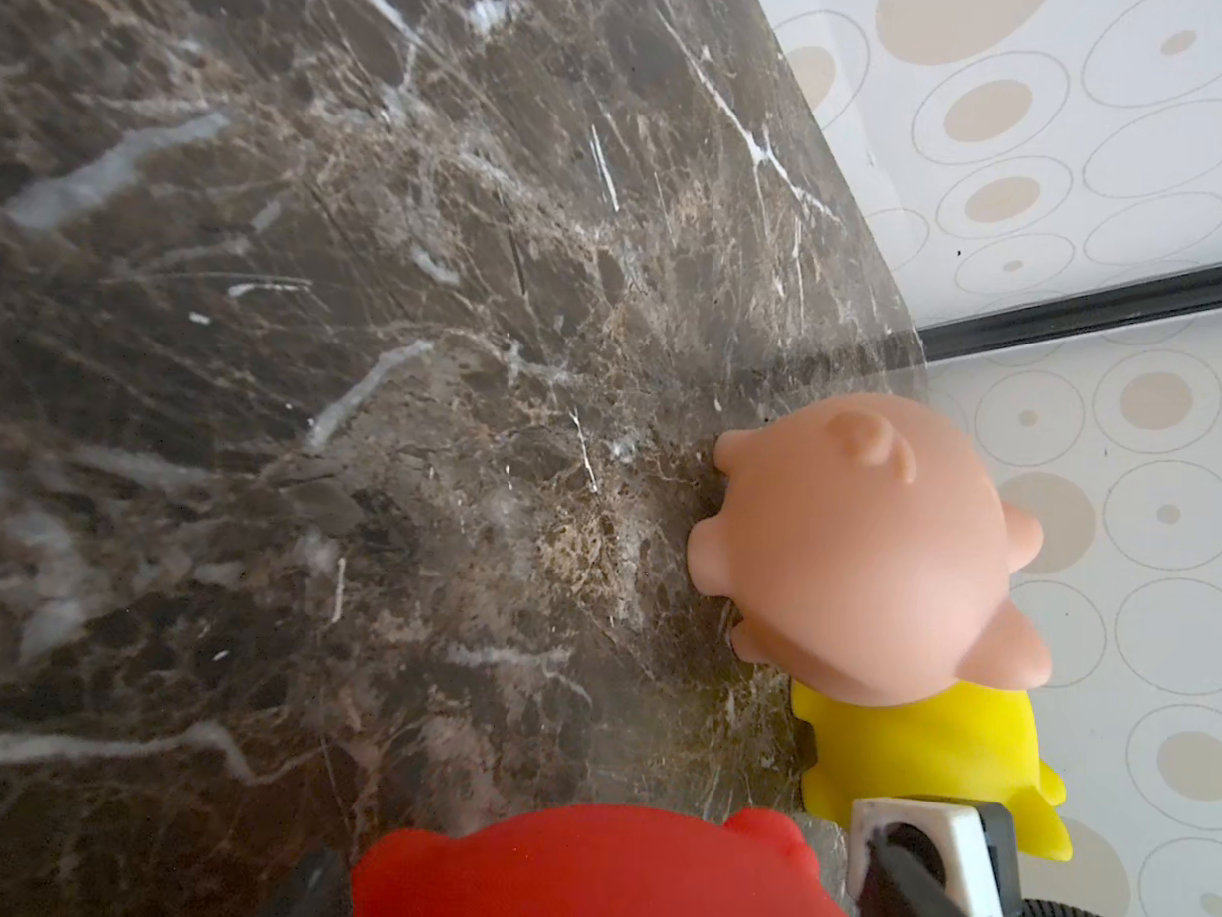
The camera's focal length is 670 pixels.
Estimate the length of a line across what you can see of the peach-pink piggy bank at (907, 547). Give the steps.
Real size ≈ 13.9 cm
Opposite edges: (688, 561), (1041, 539)
Size in pixels = sqrt((1041 - 688)^2 + (561 - 539)^2) = 354 px
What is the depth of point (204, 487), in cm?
11.7
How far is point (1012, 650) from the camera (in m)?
0.23
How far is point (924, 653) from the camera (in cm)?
23.1
